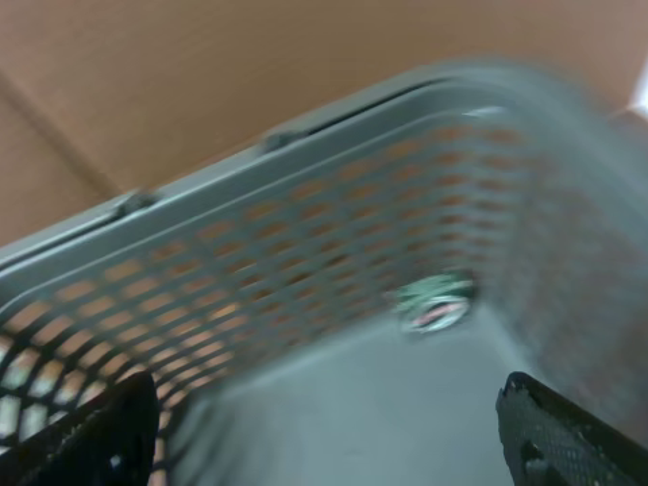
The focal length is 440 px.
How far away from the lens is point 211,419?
448 mm

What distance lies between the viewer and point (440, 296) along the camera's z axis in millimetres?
397

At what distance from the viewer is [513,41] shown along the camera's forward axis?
460 millimetres

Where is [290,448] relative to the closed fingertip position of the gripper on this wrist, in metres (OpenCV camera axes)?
(-0.031, 0.161, 0.318)

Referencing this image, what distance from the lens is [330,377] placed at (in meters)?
0.441

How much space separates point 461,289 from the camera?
39.9 centimetres

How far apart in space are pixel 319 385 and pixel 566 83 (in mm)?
335

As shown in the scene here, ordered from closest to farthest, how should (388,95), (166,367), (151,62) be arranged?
(388,95) < (151,62) < (166,367)

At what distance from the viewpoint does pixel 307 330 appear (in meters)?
0.435

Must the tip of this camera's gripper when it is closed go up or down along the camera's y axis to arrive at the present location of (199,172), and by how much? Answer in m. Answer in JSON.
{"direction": "up", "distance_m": 0.080}

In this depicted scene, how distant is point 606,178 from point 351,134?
145 mm

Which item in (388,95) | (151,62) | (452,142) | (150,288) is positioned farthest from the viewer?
(151,62)

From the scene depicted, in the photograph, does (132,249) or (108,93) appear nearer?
(132,249)

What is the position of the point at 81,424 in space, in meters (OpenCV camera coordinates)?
(-0.040, 0.030, 0.072)

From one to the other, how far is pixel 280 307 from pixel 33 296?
0.618ft

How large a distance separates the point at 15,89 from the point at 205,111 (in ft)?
0.498

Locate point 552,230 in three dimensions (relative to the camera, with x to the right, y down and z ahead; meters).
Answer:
(0.146, -0.008, 0.279)

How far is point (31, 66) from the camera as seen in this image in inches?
13.56

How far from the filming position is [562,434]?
0.226 ft

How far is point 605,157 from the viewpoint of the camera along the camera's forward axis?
0.213 m

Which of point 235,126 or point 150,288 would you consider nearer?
point 150,288

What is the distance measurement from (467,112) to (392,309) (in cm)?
22.7

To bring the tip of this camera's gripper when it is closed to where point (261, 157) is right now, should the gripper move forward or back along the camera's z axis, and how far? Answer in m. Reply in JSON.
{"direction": "forward", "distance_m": 0.187}

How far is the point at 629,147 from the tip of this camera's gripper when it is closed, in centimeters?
20.5

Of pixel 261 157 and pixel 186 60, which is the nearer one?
pixel 261 157

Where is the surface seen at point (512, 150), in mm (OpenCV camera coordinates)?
(121, -59, 280)

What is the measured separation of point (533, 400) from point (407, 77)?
0.244m
